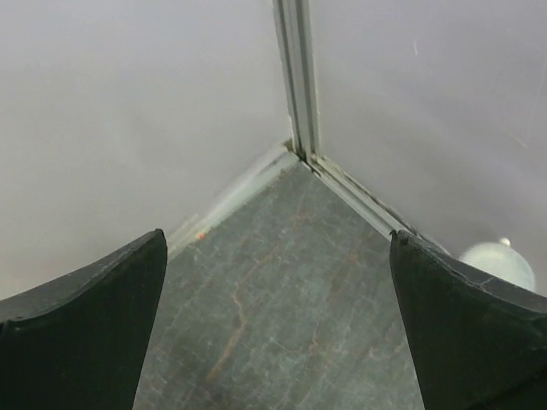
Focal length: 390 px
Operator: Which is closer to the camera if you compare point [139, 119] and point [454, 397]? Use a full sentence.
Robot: Between point [139, 119] and point [454, 397], the lens is nearest to point [454, 397].
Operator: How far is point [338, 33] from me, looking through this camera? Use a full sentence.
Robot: The range from the camera to point [338, 33] is 42.3 cm.
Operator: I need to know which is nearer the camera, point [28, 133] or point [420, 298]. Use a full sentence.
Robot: Out of point [28, 133] and point [420, 298], closest to the camera is point [420, 298].
